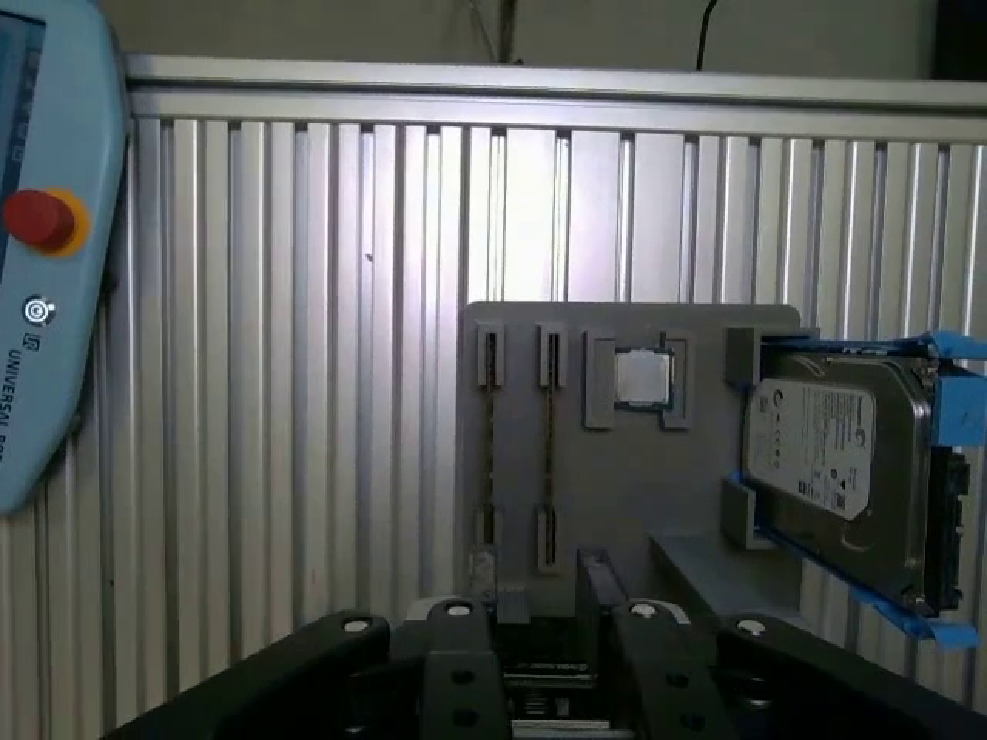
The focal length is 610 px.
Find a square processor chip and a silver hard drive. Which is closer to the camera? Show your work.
Square processor chip: pixel (640, 375), depth ≈ 36.2 cm
Silver hard drive: pixel (833, 449), depth ≈ 28.0 cm
Compare the depths: 28.0 < 36.2
Answer: silver hard drive
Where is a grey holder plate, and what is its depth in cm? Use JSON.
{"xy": [619, 509], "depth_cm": 37.4}
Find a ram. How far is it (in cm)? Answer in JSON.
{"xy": [548, 449], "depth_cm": 36.9}
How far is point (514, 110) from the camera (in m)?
0.364
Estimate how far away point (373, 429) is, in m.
0.376
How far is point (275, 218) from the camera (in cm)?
36.7
